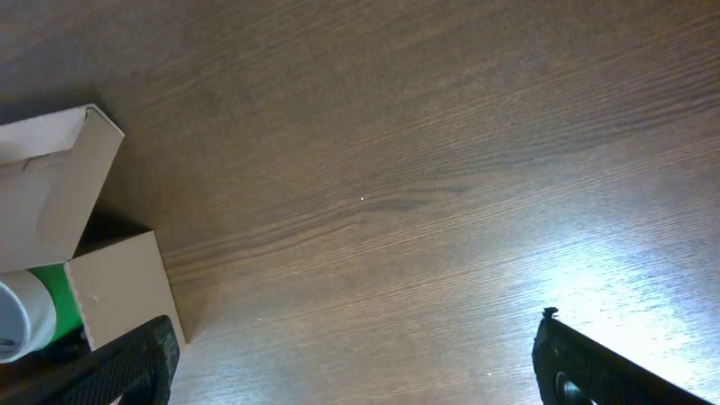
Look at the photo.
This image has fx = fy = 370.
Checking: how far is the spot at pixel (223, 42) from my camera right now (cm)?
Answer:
From where the picture was taken, the spot at pixel (223, 42) is about 33.4 centimetres away.
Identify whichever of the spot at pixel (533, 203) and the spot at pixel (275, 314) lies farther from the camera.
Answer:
Of the spot at pixel (533, 203) and the spot at pixel (275, 314), the one with the larger depth is the spot at pixel (275, 314).
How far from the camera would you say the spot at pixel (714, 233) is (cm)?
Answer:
The range from the camera to the spot at pixel (714, 233) is 30.3 centimetres.
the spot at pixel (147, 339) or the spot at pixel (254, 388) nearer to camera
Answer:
Comparing how far the spot at pixel (147, 339) and the spot at pixel (254, 388) are from the camera, the nearer is the spot at pixel (147, 339).
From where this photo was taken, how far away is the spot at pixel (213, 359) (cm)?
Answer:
From where the picture was taken, the spot at pixel (213, 359) is about 39.6 centimetres away.
